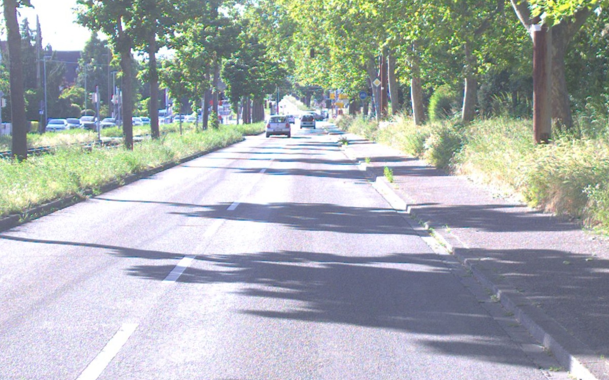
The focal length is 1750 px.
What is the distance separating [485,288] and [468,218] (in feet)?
26.7

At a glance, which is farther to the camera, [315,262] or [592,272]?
[315,262]

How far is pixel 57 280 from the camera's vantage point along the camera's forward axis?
615 inches

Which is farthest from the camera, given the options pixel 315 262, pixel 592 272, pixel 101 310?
pixel 315 262

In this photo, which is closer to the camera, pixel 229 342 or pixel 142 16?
pixel 229 342

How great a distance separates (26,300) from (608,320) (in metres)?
4.79

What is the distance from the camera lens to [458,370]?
10270 mm

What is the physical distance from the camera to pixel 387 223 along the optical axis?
910 inches

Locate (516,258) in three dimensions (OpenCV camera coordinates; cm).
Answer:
(202, 65, 1662)

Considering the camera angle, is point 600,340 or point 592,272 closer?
point 600,340

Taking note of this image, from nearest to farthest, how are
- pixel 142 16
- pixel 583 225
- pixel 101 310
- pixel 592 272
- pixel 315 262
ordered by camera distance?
pixel 101 310
pixel 592 272
pixel 315 262
pixel 583 225
pixel 142 16

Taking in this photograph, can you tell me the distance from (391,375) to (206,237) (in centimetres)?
1062

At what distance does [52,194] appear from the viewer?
26914mm

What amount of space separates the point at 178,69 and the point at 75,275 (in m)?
48.0

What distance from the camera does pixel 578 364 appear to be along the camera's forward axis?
34.4 feet

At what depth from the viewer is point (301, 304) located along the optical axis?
1356 cm

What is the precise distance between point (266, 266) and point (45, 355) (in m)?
6.14

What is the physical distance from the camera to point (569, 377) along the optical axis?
10.1 m

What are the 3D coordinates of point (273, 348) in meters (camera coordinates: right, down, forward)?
(-0.19, 0.99, 11.09)

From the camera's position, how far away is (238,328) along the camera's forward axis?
12089mm

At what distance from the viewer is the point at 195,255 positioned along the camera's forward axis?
18.2 metres

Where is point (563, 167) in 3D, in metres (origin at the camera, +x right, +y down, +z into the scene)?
(3.68, -0.32, 24.86)

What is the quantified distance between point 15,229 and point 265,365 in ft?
40.7
